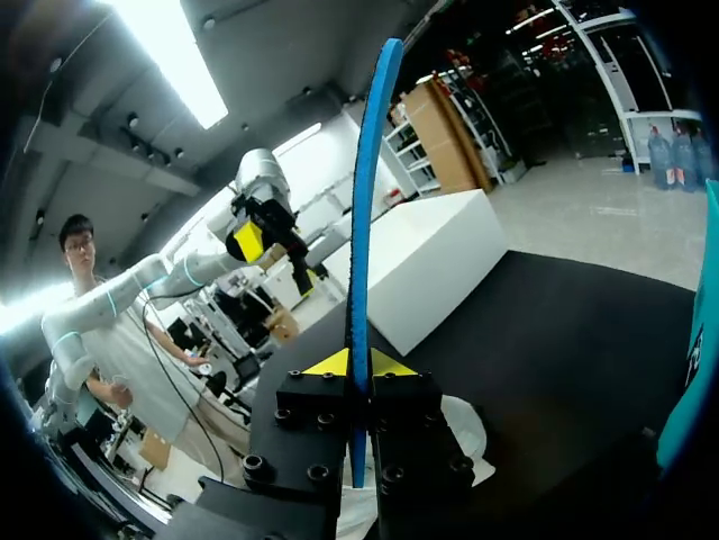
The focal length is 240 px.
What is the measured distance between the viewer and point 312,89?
153.84 inches

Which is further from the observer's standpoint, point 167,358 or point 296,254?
point 167,358

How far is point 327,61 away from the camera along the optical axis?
309.3 cm

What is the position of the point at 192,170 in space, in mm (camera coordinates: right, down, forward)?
(-3249, -1829, 3477)

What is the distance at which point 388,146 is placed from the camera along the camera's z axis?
4.422m

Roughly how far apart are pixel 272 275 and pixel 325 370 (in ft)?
12.907

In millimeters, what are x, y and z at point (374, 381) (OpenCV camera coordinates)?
(5, 44, 82)

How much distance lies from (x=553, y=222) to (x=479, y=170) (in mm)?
1624

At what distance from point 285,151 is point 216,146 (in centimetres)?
141.9

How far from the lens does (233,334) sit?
1.923 meters

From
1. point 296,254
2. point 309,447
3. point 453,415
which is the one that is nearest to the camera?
point 309,447

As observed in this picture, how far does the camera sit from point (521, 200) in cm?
208.8

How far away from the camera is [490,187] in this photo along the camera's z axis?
2.854m

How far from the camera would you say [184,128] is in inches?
90.87

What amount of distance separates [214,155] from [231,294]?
2761 millimetres

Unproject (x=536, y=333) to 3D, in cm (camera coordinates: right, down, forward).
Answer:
(23.4, 9.1, 24.6)

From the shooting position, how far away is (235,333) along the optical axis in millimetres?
1952

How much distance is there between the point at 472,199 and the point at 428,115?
3.158 meters

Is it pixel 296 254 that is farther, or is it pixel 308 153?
pixel 308 153

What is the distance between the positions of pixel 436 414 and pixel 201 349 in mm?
2235

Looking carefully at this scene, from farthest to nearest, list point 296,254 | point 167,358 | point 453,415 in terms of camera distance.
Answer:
point 167,358 → point 296,254 → point 453,415

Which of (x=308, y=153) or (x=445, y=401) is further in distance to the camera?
(x=308, y=153)

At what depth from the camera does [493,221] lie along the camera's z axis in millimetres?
399
